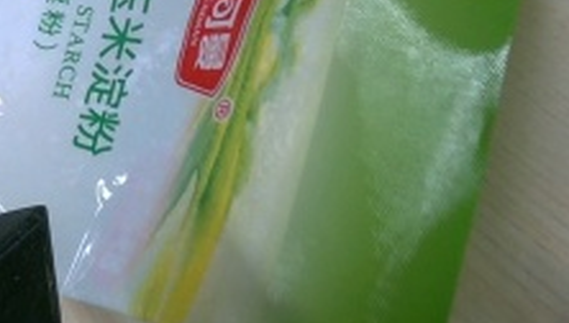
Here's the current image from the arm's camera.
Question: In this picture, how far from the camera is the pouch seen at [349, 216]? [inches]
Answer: The pouch seen at [349, 216] sits about 3.9 inches away.

